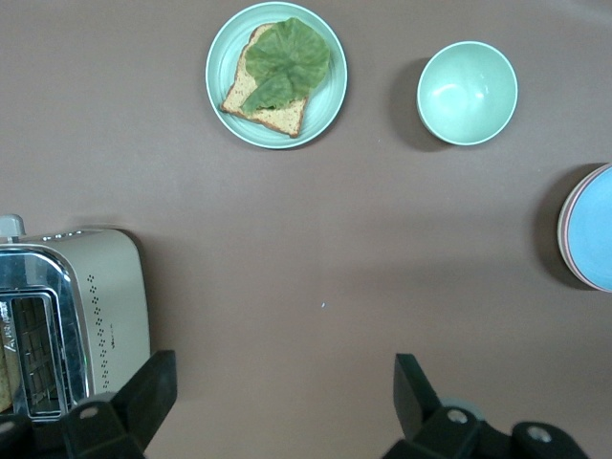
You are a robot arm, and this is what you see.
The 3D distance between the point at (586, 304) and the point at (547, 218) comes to 15.4 centimeters.
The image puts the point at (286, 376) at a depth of 59.3 centimeters.
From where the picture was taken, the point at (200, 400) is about 59.9 centimeters away.
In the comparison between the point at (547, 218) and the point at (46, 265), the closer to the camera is the point at (46, 265).
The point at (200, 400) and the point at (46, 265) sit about 33.2 centimeters from each other.
